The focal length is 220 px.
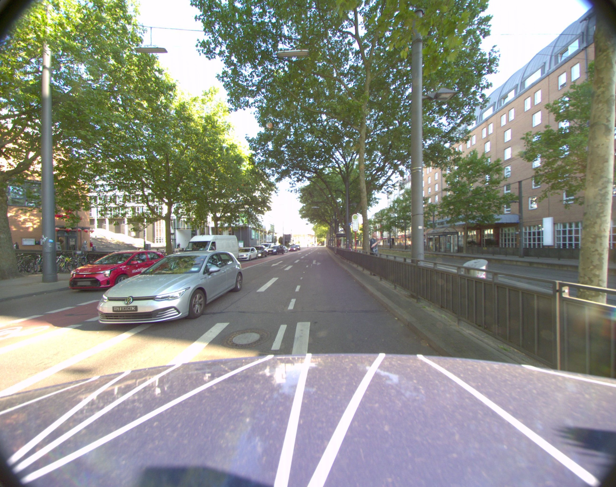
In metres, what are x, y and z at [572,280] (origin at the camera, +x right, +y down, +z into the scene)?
(11.45, 1.51, 9.40)

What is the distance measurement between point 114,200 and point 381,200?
4039cm

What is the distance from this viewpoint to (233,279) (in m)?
6.73

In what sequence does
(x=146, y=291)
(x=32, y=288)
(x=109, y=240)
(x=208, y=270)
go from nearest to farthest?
1. (x=146, y=291)
2. (x=208, y=270)
3. (x=32, y=288)
4. (x=109, y=240)

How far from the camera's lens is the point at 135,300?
4.06m

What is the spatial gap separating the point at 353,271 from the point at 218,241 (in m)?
10.6

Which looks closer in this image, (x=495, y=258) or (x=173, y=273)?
(x=173, y=273)

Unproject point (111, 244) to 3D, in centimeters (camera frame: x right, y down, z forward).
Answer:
(-4253, -37, 4658)

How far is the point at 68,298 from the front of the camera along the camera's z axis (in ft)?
25.1

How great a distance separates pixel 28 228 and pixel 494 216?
53.9 m

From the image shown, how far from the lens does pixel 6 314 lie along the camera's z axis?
232 inches

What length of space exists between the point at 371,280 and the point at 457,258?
17.3 m

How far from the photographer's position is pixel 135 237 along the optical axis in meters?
61.9

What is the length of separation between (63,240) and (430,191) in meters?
74.3

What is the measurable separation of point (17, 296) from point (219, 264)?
7.78 m

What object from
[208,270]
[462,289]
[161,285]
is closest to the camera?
[462,289]

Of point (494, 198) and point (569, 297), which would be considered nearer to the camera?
point (569, 297)

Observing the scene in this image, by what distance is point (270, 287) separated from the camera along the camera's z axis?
857 cm

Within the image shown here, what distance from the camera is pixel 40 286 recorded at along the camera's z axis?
9.03 metres

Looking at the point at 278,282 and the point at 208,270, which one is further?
the point at 278,282

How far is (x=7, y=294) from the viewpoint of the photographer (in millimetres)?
7679

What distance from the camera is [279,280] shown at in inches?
393

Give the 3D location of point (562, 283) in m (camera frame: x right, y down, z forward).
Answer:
(10.25, 1.51, 8.77)
